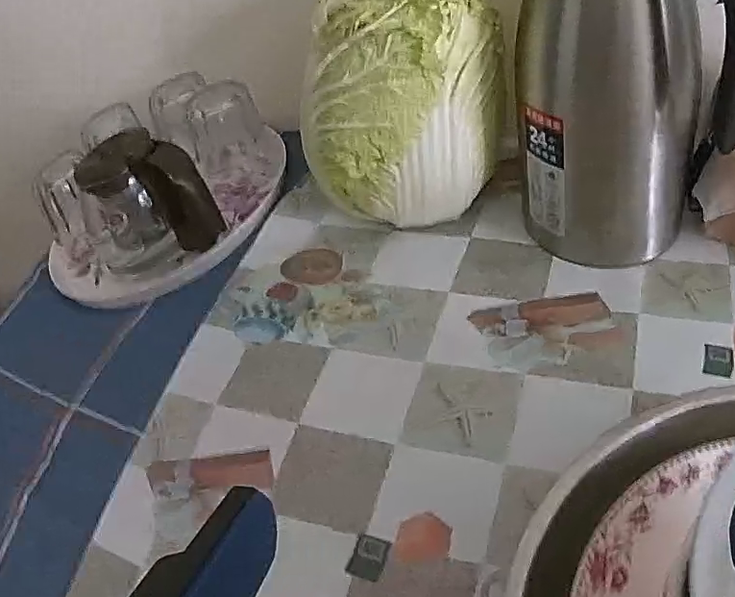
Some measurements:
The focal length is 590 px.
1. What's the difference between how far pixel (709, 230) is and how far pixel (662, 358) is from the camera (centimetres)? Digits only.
5.0
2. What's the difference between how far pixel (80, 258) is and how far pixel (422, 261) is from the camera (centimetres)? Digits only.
13.1
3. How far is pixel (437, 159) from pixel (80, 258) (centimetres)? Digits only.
40.1
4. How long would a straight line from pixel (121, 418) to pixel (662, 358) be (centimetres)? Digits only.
38.1
